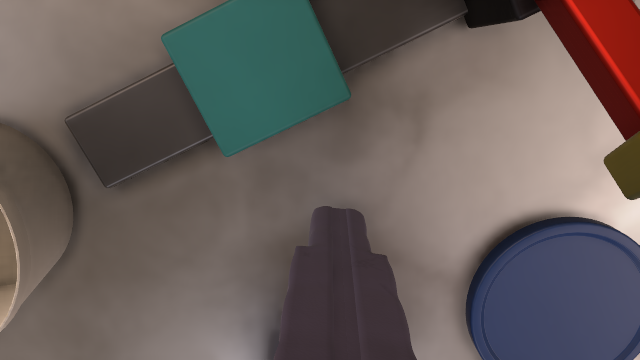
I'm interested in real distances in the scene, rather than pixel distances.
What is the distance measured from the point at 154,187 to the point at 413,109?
12.7 cm

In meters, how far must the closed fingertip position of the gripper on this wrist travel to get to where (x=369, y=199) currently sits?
0.034

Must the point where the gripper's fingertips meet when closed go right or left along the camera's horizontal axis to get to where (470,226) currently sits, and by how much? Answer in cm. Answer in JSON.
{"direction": "right", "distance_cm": 6.7}

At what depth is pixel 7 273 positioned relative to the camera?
0.780ft

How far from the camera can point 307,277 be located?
138 mm

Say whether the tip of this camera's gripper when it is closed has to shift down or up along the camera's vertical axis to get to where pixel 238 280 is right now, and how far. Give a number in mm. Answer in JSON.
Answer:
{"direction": "down", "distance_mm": 27}

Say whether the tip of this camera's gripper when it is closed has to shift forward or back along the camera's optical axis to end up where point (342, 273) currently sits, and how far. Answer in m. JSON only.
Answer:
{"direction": "back", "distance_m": 0.063}

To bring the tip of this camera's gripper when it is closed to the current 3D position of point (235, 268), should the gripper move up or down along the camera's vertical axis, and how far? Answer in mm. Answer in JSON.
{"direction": "down", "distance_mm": 21}

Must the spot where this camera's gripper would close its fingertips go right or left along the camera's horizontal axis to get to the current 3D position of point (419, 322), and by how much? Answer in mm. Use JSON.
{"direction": "right", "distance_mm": 45}

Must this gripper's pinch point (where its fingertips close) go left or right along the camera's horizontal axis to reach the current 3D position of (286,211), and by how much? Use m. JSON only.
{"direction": "left", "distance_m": 0.023}

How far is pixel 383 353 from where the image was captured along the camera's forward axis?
10.7 centimetres

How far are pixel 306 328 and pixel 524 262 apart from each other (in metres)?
0.158

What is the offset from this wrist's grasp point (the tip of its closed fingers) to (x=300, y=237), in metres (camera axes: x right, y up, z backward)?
(-0.016, -0.005, -0.030)

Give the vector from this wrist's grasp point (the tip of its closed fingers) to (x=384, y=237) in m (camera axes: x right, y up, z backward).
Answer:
(0.025, -0.005, -0.031)

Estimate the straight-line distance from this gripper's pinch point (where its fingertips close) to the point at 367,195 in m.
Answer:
0.034

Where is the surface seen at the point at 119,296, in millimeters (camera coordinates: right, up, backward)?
(-101, -59, -244)

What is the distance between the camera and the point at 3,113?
22.0 cm

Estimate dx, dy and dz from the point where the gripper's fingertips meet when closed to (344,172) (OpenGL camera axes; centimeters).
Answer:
(0.5, 2.7, -2.2)

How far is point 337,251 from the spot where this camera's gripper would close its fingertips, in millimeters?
48

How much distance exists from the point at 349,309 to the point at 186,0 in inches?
6.06
